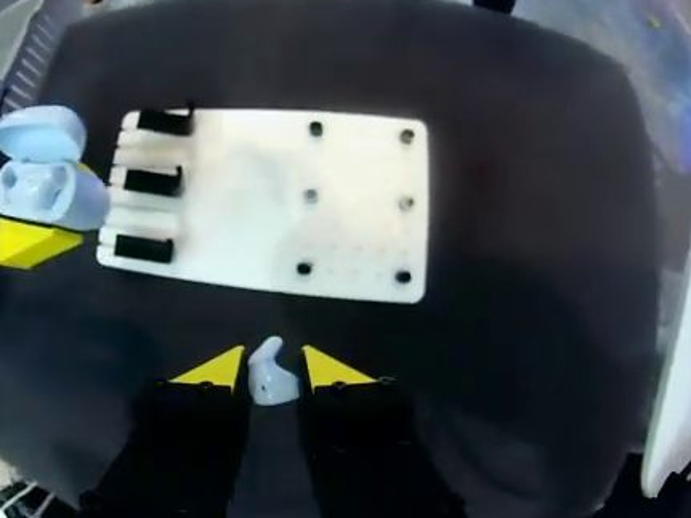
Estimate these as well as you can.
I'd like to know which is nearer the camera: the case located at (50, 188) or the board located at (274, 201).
the case
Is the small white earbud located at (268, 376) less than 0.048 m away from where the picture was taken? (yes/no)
no
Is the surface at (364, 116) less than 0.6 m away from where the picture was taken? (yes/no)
yes
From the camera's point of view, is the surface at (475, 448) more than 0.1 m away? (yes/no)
yes
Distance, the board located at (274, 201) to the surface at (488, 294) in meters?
0.202 m
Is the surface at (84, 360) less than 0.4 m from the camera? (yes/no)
yes
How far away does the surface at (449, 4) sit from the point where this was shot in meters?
0.306 m
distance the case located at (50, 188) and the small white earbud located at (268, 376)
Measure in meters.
0.100 m
